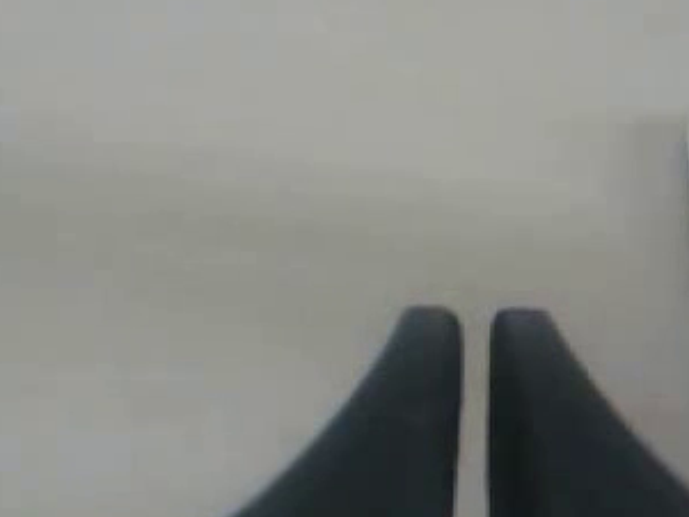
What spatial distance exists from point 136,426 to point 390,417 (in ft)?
0.886

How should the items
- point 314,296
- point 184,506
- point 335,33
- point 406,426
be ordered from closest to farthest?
point 406,426
point 184,506
point 314,296
point 335,33

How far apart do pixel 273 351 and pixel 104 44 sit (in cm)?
21.7

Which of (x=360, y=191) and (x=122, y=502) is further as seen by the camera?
(x=360, y=191)

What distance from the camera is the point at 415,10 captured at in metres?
0.574

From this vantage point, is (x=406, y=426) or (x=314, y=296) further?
(x=314, y=296)

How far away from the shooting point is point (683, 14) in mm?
580

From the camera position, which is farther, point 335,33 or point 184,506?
point 335,33

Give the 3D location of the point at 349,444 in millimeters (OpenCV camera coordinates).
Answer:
(1, 15, 96)

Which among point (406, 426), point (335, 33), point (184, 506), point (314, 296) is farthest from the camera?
point (335, 33)

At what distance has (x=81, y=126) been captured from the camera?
484 mm

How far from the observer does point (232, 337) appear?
39.0 centimetres

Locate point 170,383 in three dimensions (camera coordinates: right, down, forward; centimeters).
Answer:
(-5.4, 3.8, 37.4)

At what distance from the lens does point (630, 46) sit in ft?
1.811

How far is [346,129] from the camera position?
1.599 ft

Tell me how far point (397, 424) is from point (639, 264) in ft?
1.109

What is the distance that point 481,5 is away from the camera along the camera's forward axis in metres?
0.582

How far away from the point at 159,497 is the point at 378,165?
6.95 inches

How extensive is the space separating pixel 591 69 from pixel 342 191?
15.8 centimetres

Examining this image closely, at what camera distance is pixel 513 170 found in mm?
466

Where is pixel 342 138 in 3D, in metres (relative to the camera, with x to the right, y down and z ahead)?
(-0.001, -0.051, 0.481)

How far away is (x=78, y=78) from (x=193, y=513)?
0.243 m

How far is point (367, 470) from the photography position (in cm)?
9.1
